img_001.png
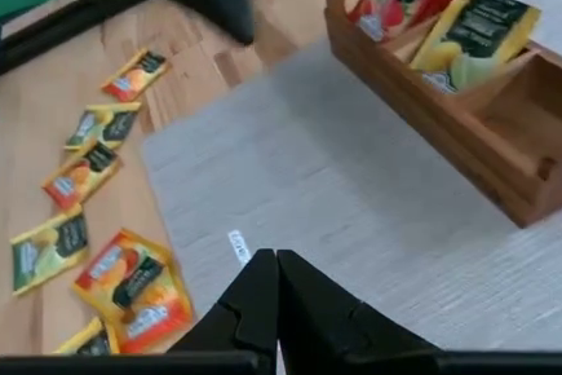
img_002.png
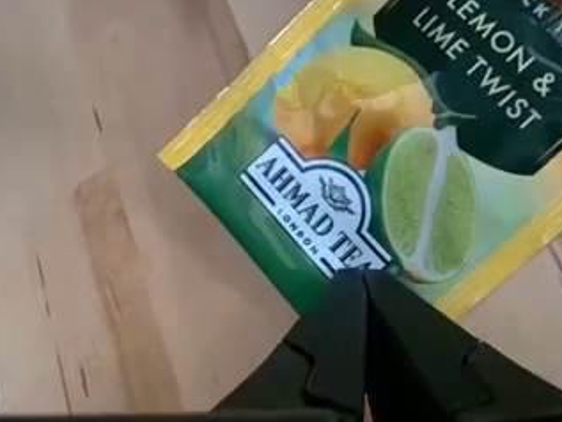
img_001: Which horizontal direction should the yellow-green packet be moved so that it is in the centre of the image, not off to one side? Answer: right
